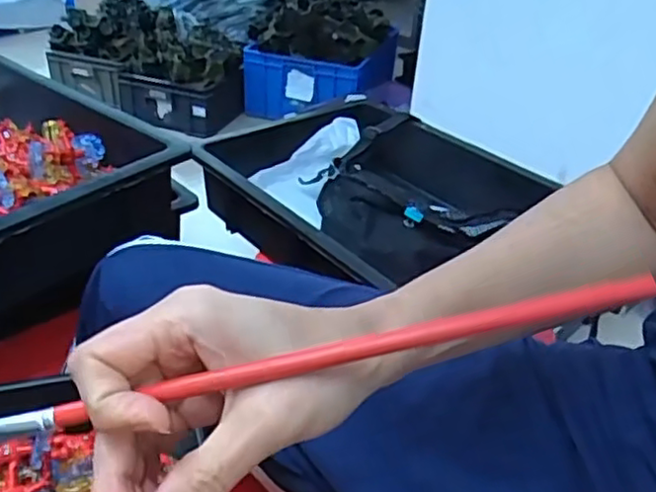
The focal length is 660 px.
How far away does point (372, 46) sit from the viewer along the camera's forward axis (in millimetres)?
2284

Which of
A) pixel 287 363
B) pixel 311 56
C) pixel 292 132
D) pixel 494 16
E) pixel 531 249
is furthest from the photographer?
pixel 311 56

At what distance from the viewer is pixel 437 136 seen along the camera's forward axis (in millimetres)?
926

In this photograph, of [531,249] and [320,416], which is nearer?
[320,416]

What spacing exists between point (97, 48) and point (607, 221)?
2491 millimetres

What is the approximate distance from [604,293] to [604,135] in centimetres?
169.3

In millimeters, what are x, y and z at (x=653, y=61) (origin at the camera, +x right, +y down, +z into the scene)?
(834, -473, 1776)

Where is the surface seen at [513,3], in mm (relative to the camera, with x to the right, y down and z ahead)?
(448, -589, 1653)

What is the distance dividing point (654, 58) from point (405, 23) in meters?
1.13

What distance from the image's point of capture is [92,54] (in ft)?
8.20

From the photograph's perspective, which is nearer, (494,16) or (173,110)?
(494,16)

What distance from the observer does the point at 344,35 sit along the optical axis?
2207 millimetres

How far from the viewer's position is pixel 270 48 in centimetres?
223.2

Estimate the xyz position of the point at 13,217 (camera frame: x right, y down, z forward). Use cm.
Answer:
(-23.8, -2.1, 48.7)

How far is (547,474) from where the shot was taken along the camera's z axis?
0.43m

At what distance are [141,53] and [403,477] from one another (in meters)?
2.15

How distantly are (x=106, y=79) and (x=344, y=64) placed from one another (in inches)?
33.59

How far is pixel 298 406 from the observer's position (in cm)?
23.2

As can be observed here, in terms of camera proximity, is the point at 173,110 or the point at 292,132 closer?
the point at 292,132

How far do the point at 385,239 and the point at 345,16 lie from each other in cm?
170.7

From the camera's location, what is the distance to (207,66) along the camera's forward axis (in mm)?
2193

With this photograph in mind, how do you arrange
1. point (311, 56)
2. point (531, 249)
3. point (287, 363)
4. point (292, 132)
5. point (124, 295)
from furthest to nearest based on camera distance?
1. point (311, 56)
2. point (292, 132)
3. point (124, 295)
4. point (531, 249)
5. point (287, 363)

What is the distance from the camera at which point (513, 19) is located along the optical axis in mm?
1670
